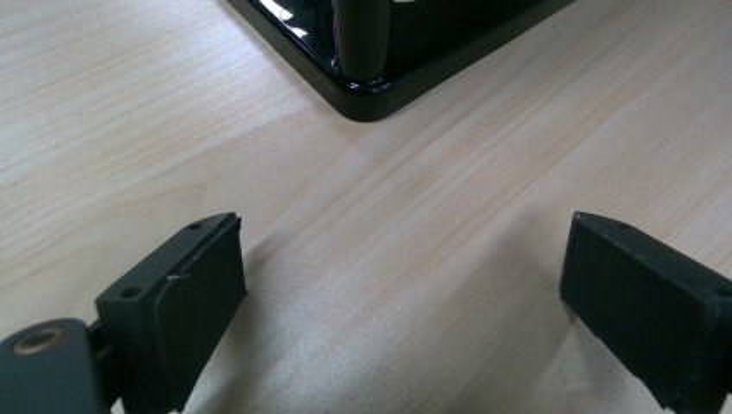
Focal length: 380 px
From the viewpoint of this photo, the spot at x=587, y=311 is 3.2 in away.
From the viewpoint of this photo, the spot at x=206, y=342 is 2.9 in away.
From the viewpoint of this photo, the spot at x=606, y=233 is 3.0 in away.
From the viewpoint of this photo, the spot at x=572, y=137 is 4.9 in away.
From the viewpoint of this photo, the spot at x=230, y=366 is 3.6 in away.
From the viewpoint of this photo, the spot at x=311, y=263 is 4.1 in away.
